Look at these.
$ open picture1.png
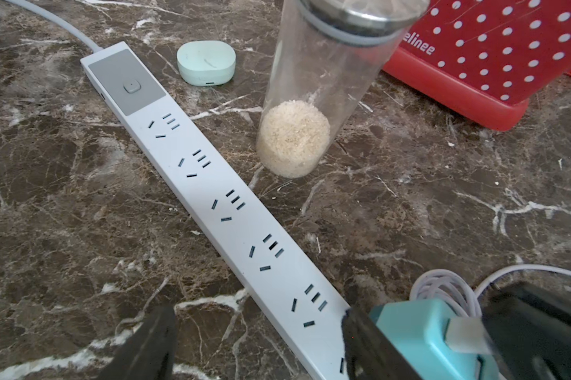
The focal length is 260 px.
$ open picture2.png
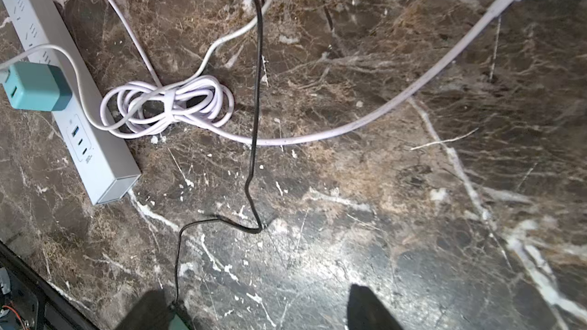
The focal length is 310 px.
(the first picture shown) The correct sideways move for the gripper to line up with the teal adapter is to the right.
